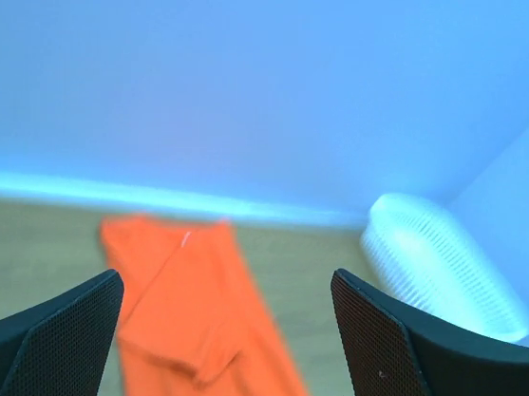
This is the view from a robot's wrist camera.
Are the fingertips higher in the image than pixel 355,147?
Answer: no
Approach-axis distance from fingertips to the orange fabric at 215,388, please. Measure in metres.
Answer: 0.067
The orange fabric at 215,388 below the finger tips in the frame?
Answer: yes
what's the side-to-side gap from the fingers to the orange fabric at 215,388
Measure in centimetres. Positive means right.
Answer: -2.7
